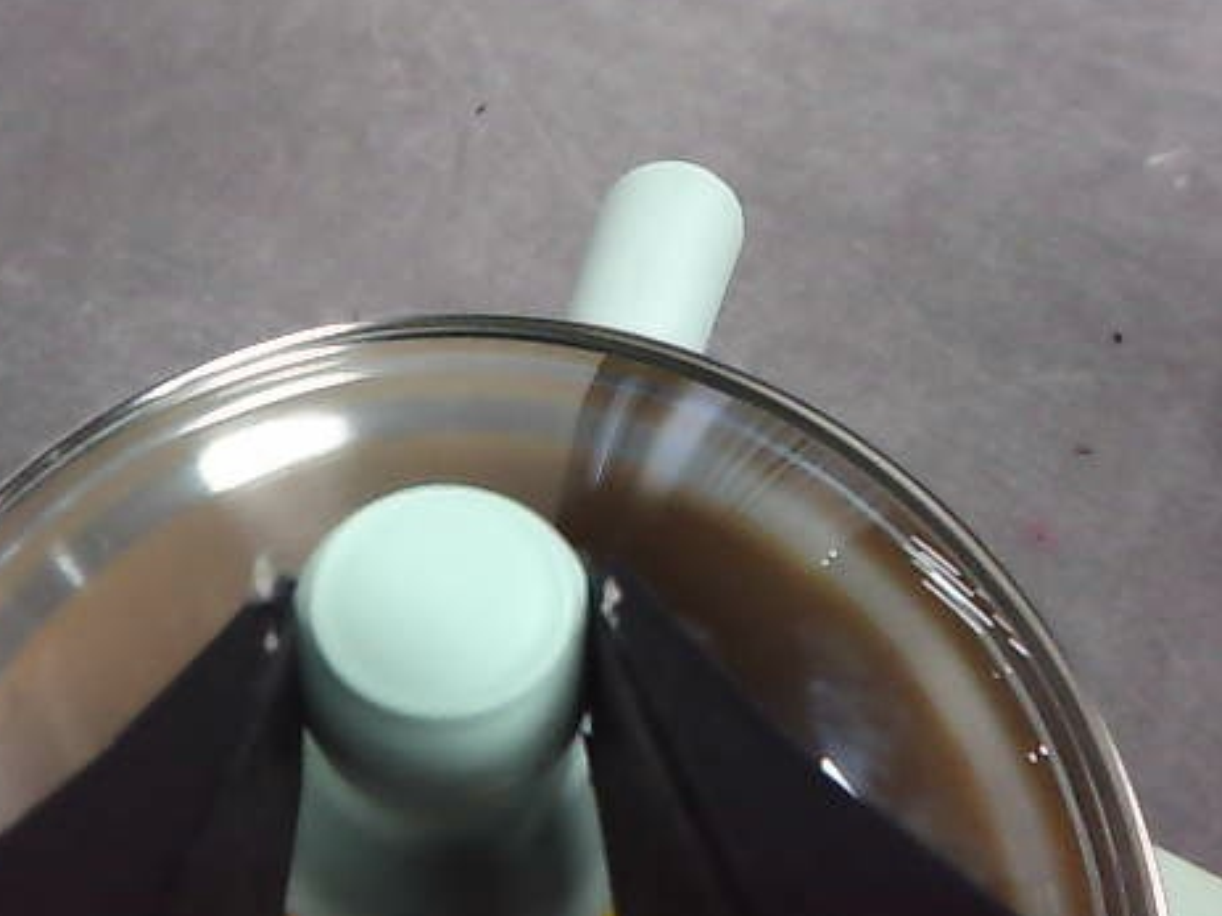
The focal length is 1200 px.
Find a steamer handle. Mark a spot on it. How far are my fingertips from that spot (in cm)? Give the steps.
Where the fingertips would meet: at (454, 611), depth ≈ 12.3 cm
Steamer handle: at (661, 249), depth ≈ 24.9 cm
Ahead = object depth − fingertip depth = 24.9 − 12.3 = 12.6 cm
Right of the fingertips ≈ 4.4 cm
Down from the fingertips ≈ -4.5 cm
Total distance = √(ahead² + right² + down²) = √(12.6² + 4.4² + (-4.5)²) = 14.1 cm
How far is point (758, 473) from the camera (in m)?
0.180
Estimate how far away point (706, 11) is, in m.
0.533
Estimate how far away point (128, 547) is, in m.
0.181
